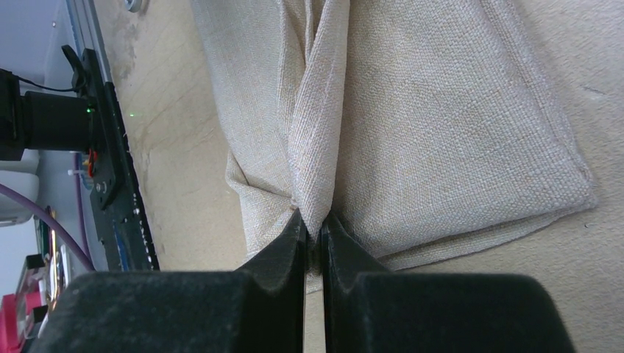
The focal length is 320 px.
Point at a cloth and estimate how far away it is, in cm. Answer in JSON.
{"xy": [395, 124], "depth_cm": 12.6}
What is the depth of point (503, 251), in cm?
10.6
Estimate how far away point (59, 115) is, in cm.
33.9
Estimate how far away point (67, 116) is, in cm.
34.3
